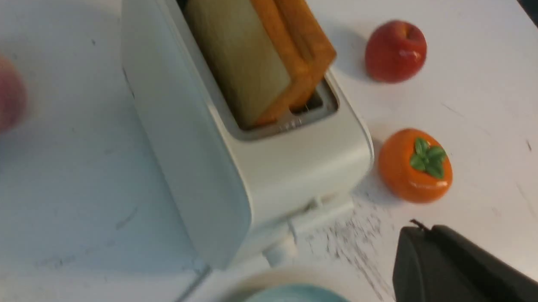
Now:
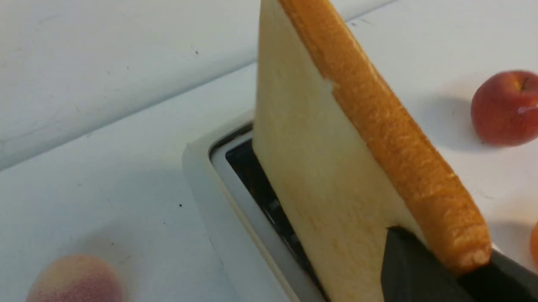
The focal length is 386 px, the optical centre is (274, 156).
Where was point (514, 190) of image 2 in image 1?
[377, 116]
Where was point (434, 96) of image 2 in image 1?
[344, 27]
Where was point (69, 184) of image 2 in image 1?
out of view
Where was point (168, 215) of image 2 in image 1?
[78, 50]
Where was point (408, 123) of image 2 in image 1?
moved
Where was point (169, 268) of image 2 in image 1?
[72, 96]
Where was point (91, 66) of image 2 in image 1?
out of view
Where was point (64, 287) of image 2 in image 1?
out of view
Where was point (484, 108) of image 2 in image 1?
[378, 43]
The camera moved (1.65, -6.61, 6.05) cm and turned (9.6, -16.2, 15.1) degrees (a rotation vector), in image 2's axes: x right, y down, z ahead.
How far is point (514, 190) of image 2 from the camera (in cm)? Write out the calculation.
Same point in image 1: (377, 116)
Lens distortion: small
With the camera's turn undone = (377, 116) rotated by (-9.6, 16.2, -15.1) degrees = (497, 136)
Disparity in y = 136 − 190 = -54 px
Pixels from centre = 136 − 156 = -20 px
Depth = (focal length × move down − pixels from centre × move ahead) / disparity = (386 × (-6.61) − (-20) × 6.05) / (-54) = (-2551.46 − (-121)) / (-54) = -2430.46 / (-54) = 45.0 cm
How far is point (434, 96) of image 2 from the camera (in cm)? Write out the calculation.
Same point in image 1: (344, 27)
Lens distortion: small
With the camera's turn undone = (344, 27) rotated by (-9.6, 16.2, -15.1) degrees = (428, 59)
Disparity in y = 59 − 96 = -37 px
Pixels from centre = 59 − 156 = -97 px
Depth = (focal length × move down − pixels from centre × move ahead) / disparity = (386 × (-6.61) − (-97) × 6.05) / (-37) = (-2551.46 − (-586.85)) / (-37) = -1964.61 / (-37) = 53.1 cm
